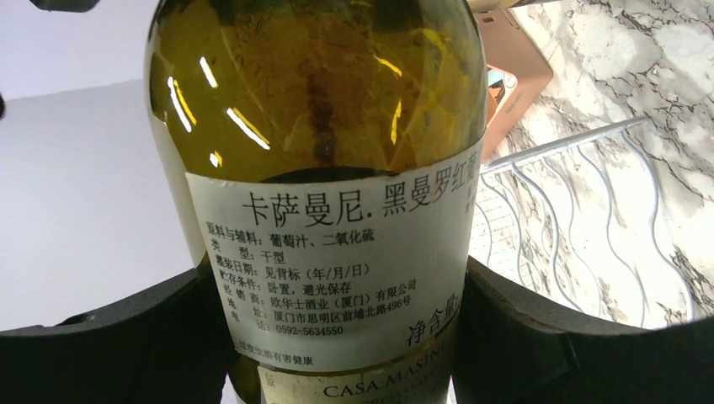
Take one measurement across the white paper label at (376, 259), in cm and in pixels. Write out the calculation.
Physical size: about 5.4 cm
Opposite edges: (215, 278), (467, 249)
Size in the image = sqrt((467 - 215)^2 + (278 - 249)^2) = 254 px
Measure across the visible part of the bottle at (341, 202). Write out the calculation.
Physical size: about 6.1 cm
Opposite edges: (175, 202), (473, 202)
Size in the image = 473 - 175 = 298 px
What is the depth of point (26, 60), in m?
0.595
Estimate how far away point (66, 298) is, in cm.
53.0
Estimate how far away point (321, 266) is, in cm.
6.4
